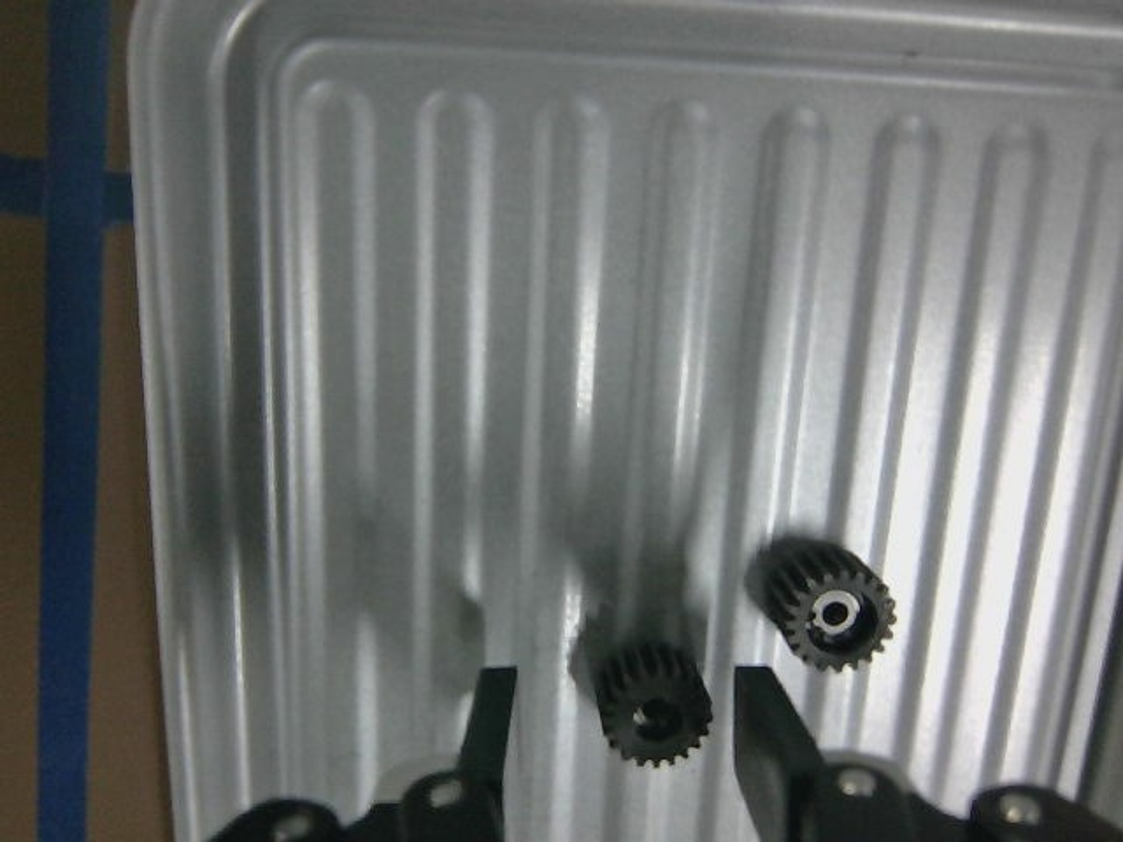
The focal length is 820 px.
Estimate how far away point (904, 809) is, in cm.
10.6
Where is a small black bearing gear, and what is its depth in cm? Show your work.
Pixel: (653, 700)
Endpoints: (628, 650), (675, 756)
Span in the image = √((675 − 628)² + (756 − 650)²) = 116 px
Actual span ≈ 2.1 cm
Depth = focal length × actual span / span in the image = 820 × 2.1 / 116 = 14.8 cm
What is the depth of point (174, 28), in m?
0.134
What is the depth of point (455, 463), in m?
0.155
